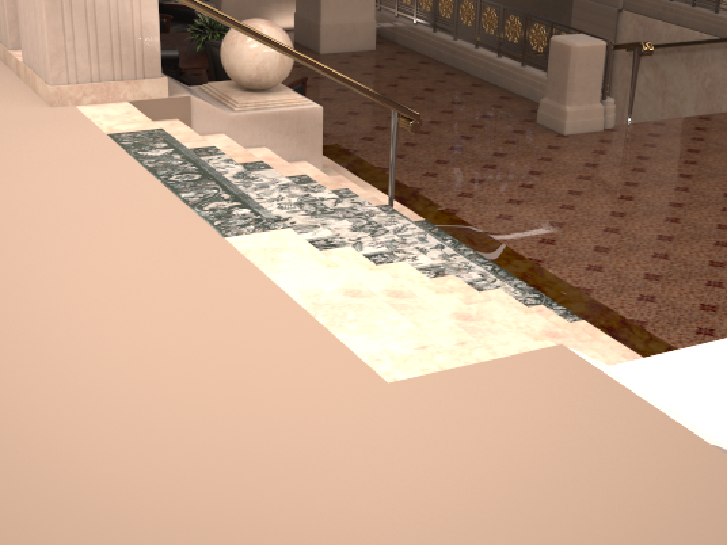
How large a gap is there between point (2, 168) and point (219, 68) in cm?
387

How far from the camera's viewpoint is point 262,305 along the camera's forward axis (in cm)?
482

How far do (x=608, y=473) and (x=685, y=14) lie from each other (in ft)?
43.6

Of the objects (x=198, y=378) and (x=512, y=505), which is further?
(x=198, y=378)

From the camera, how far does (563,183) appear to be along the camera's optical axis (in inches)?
376

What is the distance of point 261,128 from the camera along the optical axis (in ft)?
26.7

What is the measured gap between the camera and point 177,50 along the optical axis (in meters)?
10.5

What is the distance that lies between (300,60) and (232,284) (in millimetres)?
2739

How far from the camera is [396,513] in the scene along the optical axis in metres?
3.47

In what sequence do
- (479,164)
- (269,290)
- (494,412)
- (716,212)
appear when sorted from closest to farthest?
(494,412)
(269,290)
(716,212)
(479,164)

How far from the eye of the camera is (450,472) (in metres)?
3.68

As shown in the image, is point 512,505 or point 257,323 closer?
point 512,505

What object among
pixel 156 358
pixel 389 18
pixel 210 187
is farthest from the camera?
pixel 389 18

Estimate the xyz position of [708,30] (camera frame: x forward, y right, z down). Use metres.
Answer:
(15.52, 4.48, -3.13)

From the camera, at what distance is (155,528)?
11.1 ft

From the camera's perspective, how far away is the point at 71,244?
5374 mm

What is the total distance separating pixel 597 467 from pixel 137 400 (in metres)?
1.55

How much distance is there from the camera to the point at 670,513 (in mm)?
3494

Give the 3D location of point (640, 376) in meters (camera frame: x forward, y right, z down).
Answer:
(4.66, 1.10, 0.41)

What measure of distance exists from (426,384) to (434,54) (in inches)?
384

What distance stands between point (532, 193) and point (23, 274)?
5.09 m

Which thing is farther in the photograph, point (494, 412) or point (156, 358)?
point (156, 358)

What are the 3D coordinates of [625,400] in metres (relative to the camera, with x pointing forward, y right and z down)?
(4.14, 0.92, 0.45)
